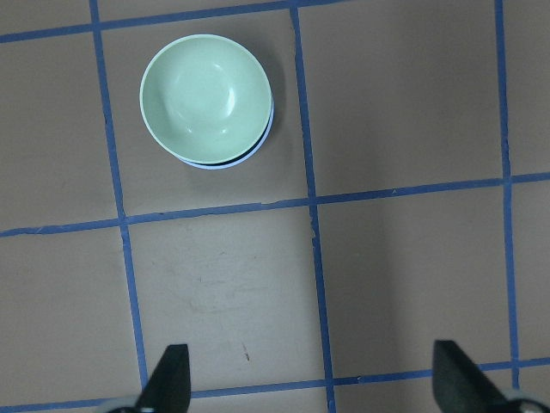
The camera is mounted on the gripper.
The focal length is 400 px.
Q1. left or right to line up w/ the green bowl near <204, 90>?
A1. The answer is left.

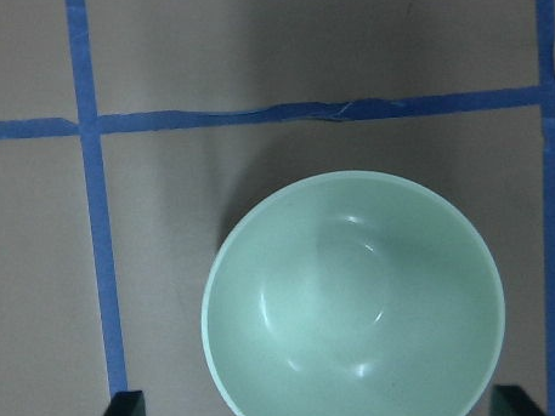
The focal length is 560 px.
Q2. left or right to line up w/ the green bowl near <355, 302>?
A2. The answer is right.

